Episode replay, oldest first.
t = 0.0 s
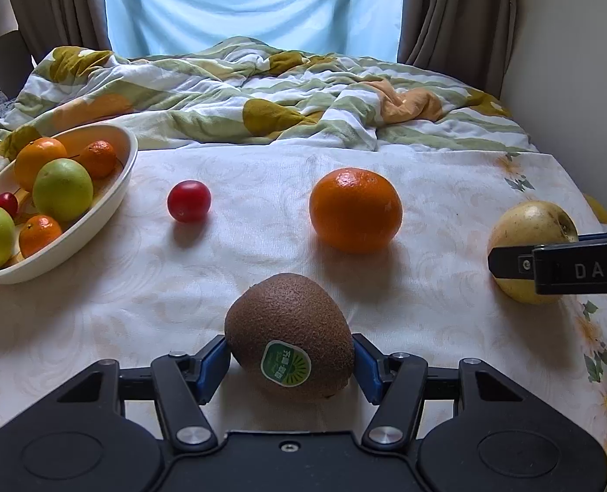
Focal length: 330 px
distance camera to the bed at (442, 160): 30.6 centimetres
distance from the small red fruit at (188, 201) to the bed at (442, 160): 24.8 centimetres
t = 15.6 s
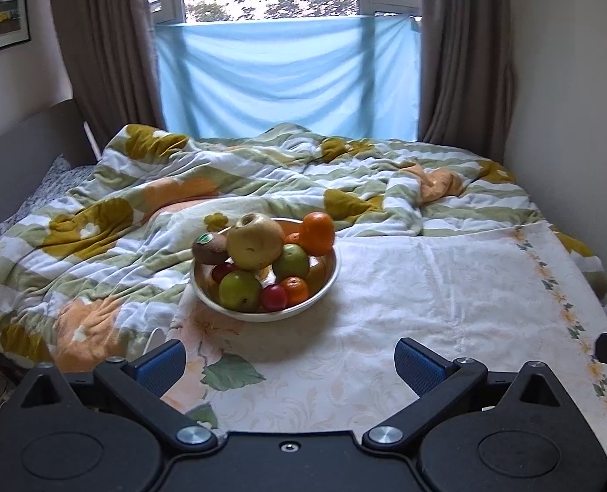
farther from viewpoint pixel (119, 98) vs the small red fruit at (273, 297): pixel (119, 98)
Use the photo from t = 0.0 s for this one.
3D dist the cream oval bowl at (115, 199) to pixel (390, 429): 22.4 centimetres
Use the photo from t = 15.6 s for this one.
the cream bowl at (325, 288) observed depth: 37.6 centimetres
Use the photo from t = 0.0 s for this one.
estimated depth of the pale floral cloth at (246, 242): 20.8 centimetres
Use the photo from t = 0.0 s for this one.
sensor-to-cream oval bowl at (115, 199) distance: 20.6 centimetres
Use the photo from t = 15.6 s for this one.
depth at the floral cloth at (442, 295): 40.3 centimetres
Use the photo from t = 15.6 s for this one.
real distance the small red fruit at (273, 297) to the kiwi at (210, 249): 10.1 centimetres
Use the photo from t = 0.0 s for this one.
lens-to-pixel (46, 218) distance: 17.4 centimetres
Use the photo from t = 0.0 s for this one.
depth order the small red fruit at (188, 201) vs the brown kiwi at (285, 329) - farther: the small red fruit
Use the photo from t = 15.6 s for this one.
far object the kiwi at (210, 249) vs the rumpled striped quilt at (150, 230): the rumpled striped quilt
